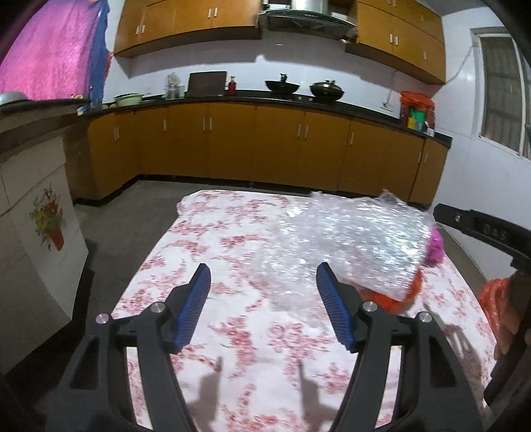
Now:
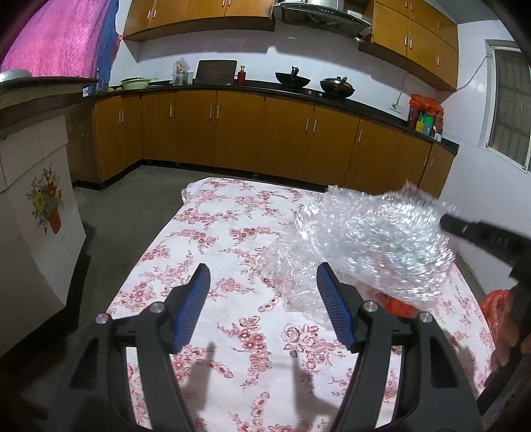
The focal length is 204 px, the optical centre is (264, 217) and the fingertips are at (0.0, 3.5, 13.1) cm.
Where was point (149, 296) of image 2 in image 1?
[147, 301]
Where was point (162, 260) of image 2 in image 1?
[159, 269]
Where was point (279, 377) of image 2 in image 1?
[264, 371]
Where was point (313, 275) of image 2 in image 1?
[297, 276]
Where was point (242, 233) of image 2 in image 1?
[231, 241]
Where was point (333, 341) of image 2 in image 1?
[317, 337]
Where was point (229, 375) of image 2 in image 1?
[218, 368]
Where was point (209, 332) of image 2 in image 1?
[200, 330]
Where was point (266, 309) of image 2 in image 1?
[253, 309]
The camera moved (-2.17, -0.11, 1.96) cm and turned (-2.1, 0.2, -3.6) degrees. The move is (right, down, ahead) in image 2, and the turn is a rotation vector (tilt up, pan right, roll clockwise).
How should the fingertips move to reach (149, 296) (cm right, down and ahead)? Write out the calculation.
Same point in image 1: (147, 301)
Lens distortion: too large to triangulate
Depth: about 17.9 cm
Right of the camera: about -12.1 cm
Down from the camera: about 8.4 cm
From the fingertips = (right, down, depth) - fingertips = (-12.1, 8.4, 17.9) - (0.0, 3.5, 13.1) = (-12.1, 4.9, 4.8) cm
Would closing now pinch that exact spot? no
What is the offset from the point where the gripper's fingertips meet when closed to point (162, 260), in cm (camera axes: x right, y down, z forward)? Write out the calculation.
Same point in image 1: (159, 269)
Lens distortion: too large to triangulate
Depth: about 22.5 cm
Right of the camera: about -12.5 cm
Down from the camera: about 5.3 cm
From the fingertips = (right, down, depth) - fingertips = (-12.5, 5.3, 22.5) - (0.0, 3.5, 13.1) = (-12.5, 1.8, 9.4) cm
Would closing now pinch that exact spot? no
